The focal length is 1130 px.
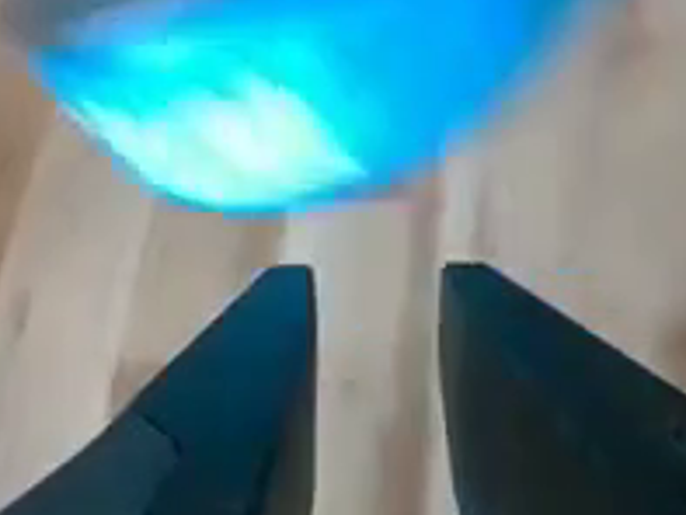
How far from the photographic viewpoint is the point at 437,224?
30.9cm

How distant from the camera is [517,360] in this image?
0.276 feet

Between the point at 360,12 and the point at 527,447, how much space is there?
0.07 meters

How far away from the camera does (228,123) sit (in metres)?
0.14

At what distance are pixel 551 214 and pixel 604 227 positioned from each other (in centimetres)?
1.4

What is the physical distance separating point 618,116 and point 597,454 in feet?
0.83

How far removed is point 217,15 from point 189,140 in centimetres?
1.8

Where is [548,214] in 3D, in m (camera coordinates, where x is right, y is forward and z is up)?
(0.054, 0.303, 0.012)

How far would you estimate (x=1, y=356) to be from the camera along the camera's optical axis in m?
0.32

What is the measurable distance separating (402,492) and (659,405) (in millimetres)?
204

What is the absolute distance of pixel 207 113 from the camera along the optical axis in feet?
0.47

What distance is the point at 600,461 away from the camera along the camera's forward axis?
70mm

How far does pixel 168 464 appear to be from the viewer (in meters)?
0.07

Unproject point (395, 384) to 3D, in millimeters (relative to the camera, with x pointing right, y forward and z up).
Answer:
(13, 290, -31)

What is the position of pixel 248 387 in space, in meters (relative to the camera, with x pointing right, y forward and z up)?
(-0.007, 0.079, -0.009)

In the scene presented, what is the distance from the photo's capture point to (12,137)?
364 millimetres

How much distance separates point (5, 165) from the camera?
0.36 metres
